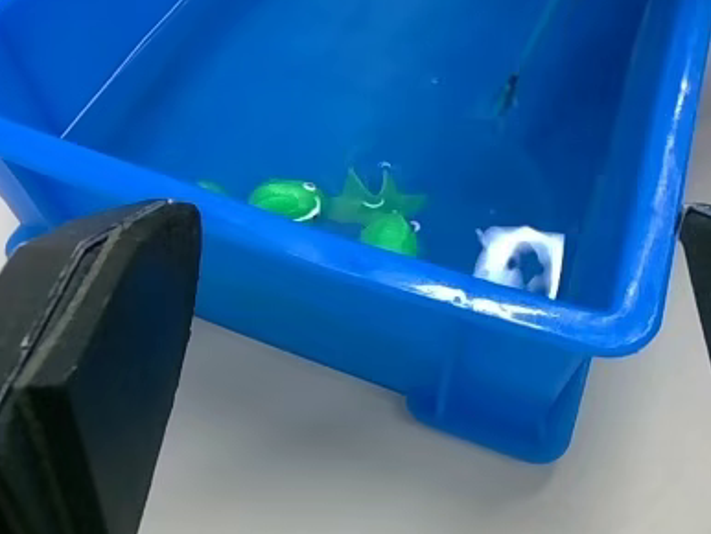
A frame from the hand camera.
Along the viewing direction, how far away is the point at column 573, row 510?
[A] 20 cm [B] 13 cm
A

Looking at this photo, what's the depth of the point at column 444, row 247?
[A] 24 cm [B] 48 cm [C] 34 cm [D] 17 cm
A

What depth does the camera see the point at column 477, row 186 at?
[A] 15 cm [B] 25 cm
B

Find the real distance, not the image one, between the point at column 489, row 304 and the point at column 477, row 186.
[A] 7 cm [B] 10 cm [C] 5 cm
B

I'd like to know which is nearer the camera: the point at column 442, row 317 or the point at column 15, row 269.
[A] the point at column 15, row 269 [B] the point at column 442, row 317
A

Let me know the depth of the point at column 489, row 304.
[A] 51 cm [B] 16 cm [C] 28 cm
B

